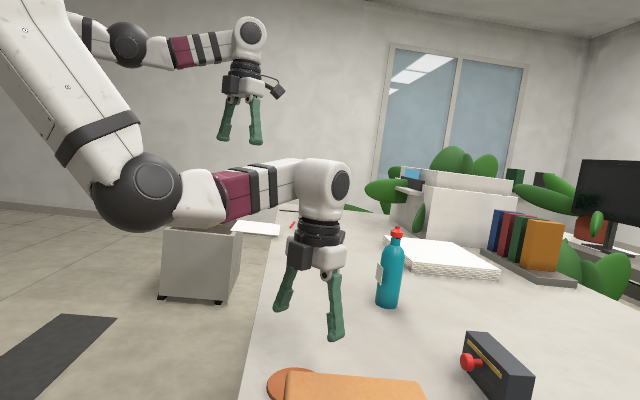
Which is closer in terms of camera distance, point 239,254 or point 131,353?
point 131,353

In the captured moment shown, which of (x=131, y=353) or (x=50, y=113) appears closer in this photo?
(x=50, y=113)

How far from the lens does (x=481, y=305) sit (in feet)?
3.396

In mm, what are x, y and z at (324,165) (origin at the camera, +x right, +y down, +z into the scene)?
(6, -48, 503)

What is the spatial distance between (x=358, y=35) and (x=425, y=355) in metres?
4.841

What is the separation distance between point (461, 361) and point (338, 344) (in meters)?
0.227

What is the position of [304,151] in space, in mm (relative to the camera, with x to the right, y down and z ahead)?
(-213, -668, 4996)

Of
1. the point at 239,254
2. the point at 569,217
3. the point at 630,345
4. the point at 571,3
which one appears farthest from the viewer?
the point at 569,217

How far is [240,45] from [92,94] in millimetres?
437

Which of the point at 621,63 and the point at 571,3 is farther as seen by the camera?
the point at 621,63

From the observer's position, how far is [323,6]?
4.765 meters

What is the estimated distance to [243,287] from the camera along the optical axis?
314.9cm

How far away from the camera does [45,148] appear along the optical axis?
4.718 meters

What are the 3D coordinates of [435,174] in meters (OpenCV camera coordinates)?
(0.579, -0.128, 1.819)

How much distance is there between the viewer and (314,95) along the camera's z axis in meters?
4.907

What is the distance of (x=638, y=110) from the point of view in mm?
4284

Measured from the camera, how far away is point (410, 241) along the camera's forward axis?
1587mm

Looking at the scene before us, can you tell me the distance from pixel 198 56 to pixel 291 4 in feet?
14.947

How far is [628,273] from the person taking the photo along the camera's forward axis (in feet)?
6.741

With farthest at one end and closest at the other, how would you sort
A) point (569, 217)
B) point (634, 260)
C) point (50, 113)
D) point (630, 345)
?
point (569, 217) → point (634, 260) → point (630, 345) → point (50, 113)

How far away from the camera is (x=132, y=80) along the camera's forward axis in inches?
184.82

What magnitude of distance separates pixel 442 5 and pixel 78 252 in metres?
5.058

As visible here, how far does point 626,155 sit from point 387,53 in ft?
10.429
